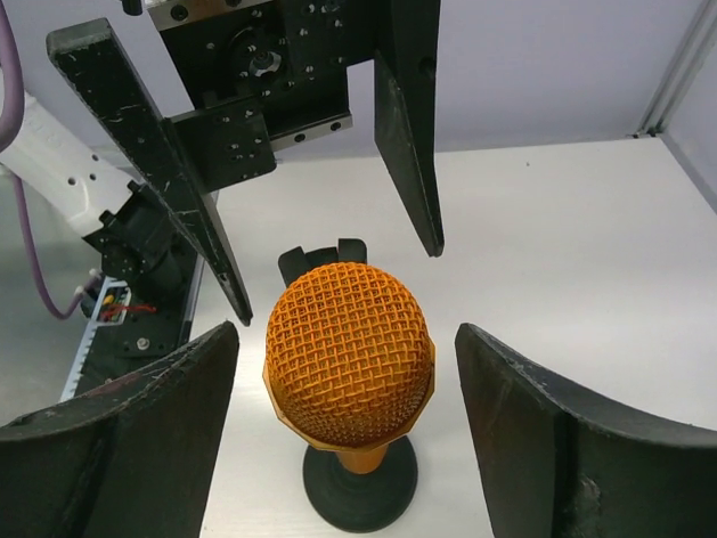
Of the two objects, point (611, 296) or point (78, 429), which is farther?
point (611, 296)

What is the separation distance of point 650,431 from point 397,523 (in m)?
0.39

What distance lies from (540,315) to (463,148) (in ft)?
1.27

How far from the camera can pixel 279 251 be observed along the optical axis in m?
0.60

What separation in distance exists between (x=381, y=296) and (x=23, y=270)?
0.68 metres

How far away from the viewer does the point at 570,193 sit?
2.113 ft

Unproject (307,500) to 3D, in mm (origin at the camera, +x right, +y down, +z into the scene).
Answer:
(-48, 218, 414)

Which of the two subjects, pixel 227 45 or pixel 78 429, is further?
pixel 227 45

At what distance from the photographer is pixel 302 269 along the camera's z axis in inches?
7.46

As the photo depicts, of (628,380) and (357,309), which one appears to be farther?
(628,380)

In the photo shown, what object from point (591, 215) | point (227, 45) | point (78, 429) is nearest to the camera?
point (78, 429)

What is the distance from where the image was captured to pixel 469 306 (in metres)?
0.54

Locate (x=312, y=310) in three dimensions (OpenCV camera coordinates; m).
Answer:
(-0.012, 0.011, 0.113)

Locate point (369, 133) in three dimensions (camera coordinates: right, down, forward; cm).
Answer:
(1.9, -22.6, 75.0)

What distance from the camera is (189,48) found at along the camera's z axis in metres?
0.18

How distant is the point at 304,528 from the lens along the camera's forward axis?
0.40m

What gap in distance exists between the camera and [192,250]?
1.971 feet

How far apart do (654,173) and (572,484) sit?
2.420ft

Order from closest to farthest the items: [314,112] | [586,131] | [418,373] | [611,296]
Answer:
1. [418,373]
2. [314,112]
3. [611,296]
4. [586,131]

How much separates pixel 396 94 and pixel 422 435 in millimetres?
359

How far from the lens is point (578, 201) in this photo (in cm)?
63.4

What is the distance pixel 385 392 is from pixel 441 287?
465mm

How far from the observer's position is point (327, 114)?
23.0 centimetres
